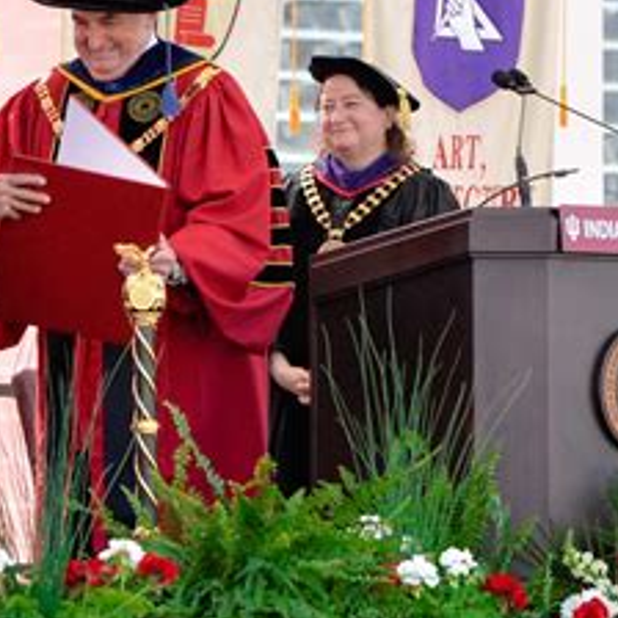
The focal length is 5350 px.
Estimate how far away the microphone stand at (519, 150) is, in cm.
1379.8
